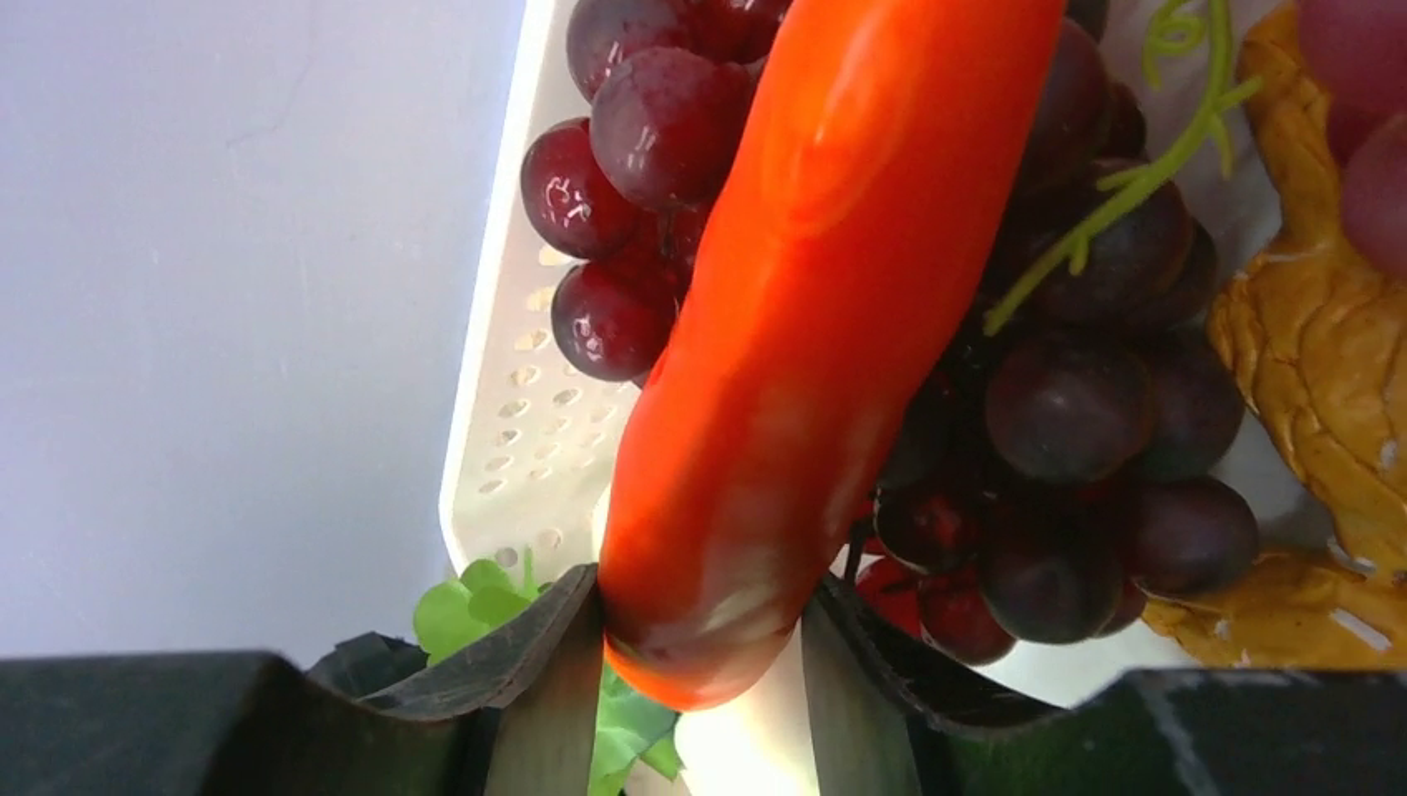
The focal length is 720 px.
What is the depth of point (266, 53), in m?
0.24
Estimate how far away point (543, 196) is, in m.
0.10
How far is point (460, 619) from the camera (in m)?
0.21
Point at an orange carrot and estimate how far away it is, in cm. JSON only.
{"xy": [832, 282], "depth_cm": 7.3}
